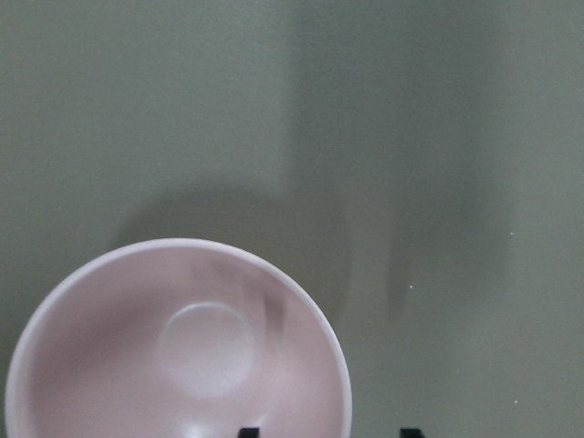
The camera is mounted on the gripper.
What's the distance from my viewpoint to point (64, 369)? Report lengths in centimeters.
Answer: 16.4cm.
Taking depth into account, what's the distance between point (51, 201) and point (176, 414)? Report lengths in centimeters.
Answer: 12.0cm.
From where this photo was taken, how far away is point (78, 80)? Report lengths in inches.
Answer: 8.0in.
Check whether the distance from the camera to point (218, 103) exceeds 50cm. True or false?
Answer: False.
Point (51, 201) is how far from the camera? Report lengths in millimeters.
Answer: 206mm.
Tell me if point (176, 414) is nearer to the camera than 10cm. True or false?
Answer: False.
